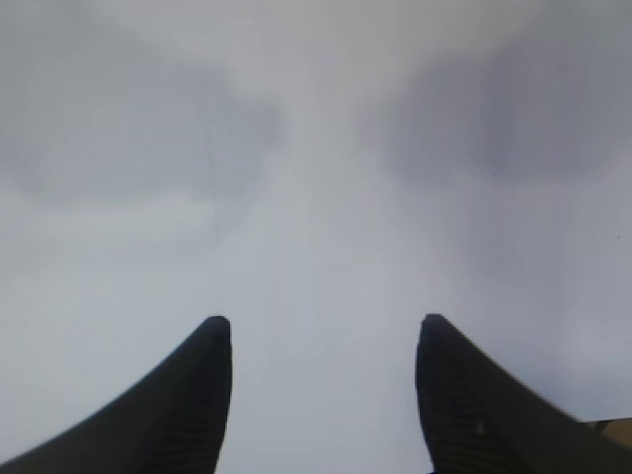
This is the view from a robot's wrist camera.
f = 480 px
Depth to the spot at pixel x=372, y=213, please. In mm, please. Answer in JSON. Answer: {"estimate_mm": 240}
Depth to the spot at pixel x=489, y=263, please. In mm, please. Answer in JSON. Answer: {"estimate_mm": 249}
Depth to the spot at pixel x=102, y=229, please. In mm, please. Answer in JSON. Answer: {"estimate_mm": 230}
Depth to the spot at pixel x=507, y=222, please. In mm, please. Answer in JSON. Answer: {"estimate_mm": 247}
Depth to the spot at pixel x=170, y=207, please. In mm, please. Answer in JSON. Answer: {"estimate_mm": 231}
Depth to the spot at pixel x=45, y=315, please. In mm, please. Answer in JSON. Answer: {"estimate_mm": 233}
